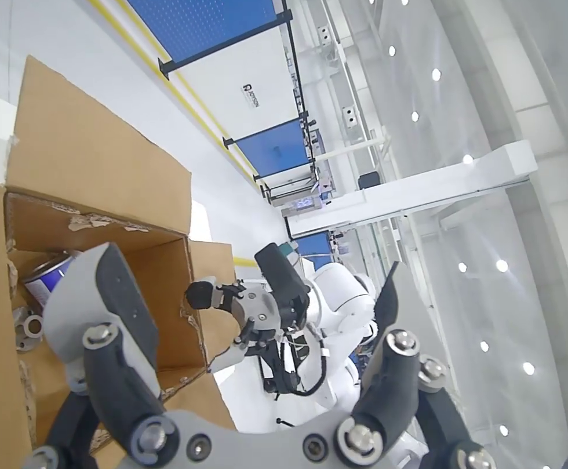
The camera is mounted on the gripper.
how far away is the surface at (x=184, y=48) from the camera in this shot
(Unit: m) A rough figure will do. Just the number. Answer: 2.2
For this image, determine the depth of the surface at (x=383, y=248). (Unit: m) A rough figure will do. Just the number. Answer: 6.7
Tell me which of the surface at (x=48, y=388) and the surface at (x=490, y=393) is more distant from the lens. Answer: surface at (x=490, y=393)
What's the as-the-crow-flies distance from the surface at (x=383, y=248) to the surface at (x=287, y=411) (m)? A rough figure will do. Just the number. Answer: 4.6
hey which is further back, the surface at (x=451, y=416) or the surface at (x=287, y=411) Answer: surface at (x=287, y=411)
